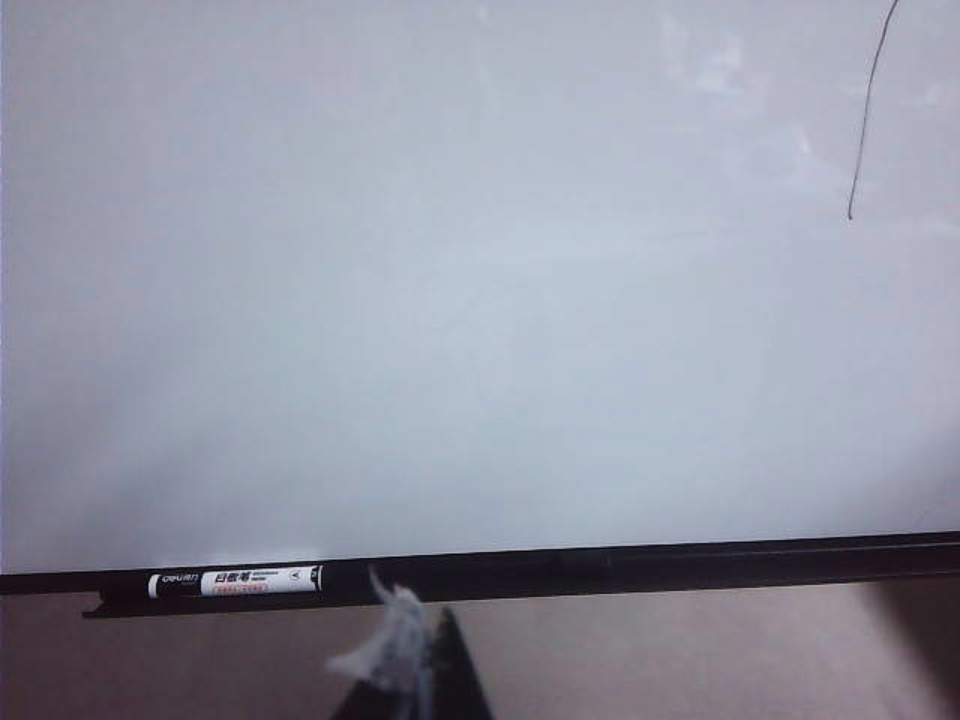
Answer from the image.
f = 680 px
Question: is the marker pen left of the jaws
(yes/no)
Answer: yes

Question: Estimate depth: the marker pen. Round it. Answer in a sentence.
Answer: The camera's distance to the marker pen comes out to 44 centimeters.

